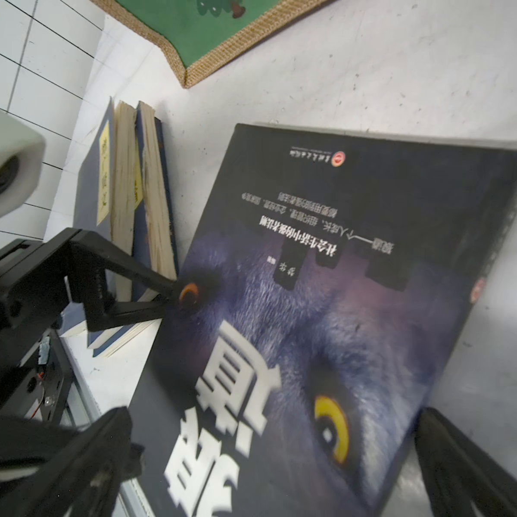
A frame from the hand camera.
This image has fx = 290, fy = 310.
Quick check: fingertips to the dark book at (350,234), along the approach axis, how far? around 44 mm
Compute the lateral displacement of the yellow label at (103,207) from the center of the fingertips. 149 mm left
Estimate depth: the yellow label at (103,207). around 253 mm
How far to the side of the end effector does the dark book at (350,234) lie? 30 mm right
